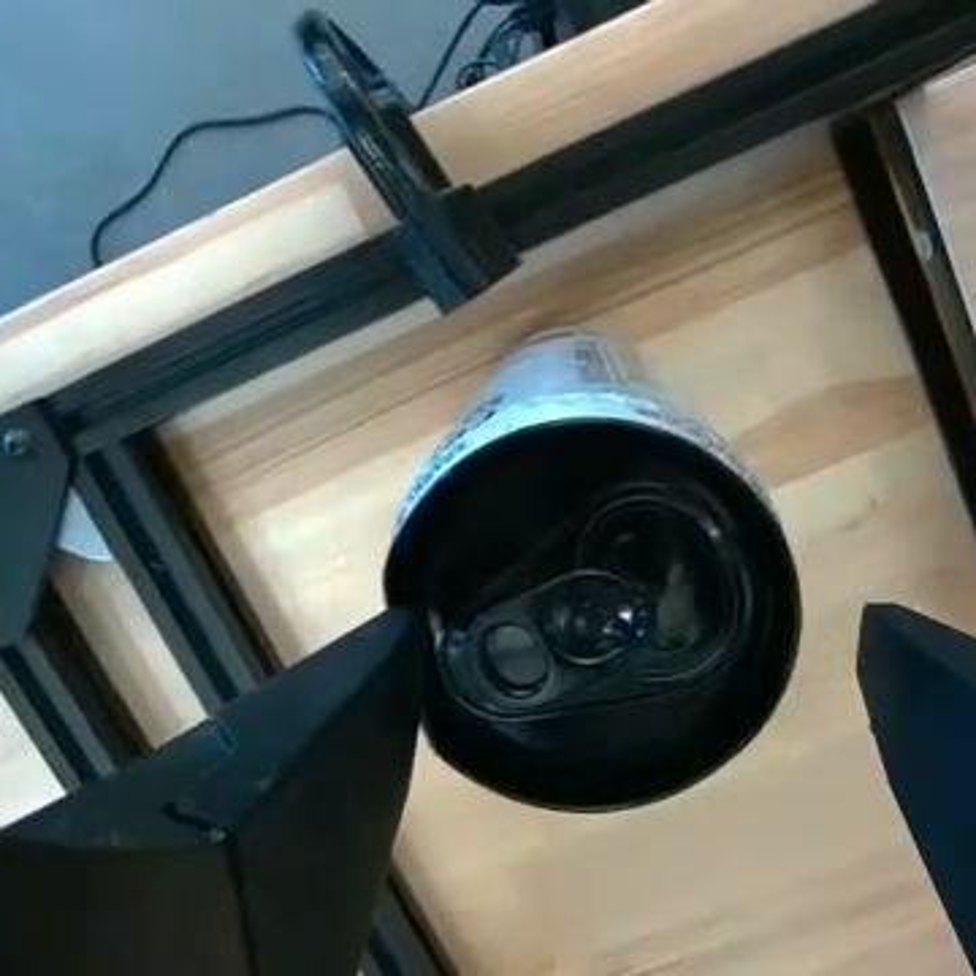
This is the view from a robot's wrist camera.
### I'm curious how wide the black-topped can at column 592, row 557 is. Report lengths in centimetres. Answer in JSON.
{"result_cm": 5.3}

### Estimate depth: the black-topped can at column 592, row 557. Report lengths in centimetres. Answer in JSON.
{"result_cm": 10.9}

